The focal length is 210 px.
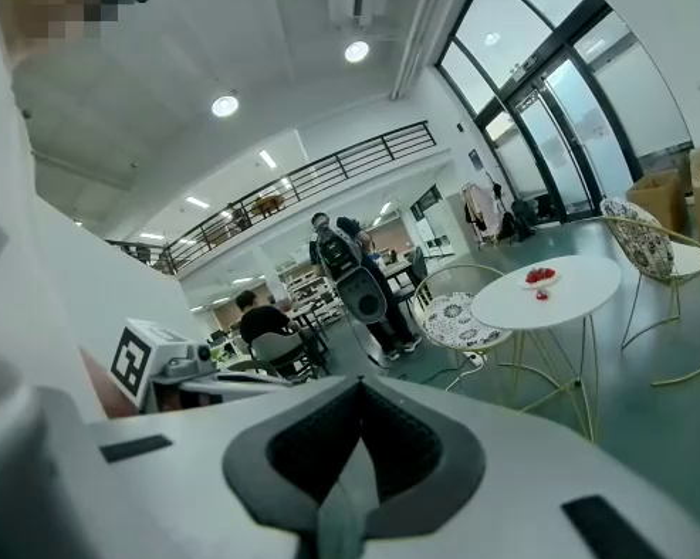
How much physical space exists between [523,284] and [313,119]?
19.001 ft

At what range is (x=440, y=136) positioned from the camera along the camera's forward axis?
4.493 meters

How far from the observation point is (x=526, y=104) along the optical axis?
2326 millimetres

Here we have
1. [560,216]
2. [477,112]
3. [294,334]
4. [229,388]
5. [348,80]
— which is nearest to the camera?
[229,388]

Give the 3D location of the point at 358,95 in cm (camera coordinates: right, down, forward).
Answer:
(14.5, -462.4, 442.1)

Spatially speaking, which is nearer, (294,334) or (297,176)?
(294,334)

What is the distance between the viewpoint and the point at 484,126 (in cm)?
347.4

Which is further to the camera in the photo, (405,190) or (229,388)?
(405,190)

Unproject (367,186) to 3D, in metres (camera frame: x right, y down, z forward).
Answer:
(0.385, -2.201, 4.820)

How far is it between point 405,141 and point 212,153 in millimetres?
4668

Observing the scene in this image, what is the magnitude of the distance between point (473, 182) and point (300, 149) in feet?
13.941

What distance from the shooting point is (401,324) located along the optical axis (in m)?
2.102

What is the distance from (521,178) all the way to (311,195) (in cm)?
457.3

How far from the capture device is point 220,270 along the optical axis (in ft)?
16.759

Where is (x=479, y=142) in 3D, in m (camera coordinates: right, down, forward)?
(2.696, -2.924, 3.628)

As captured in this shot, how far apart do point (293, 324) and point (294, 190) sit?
12.575 ft

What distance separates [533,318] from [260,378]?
594 millimetres

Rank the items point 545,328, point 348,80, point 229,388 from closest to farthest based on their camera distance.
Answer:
point 229,388 < point 545,328 < point 348,80

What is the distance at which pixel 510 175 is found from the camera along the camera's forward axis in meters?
3.556

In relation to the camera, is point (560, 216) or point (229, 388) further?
point (560, 216)

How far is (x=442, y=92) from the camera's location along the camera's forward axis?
3628mm

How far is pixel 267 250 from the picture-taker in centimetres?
496.3

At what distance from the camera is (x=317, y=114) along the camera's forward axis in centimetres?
450.0
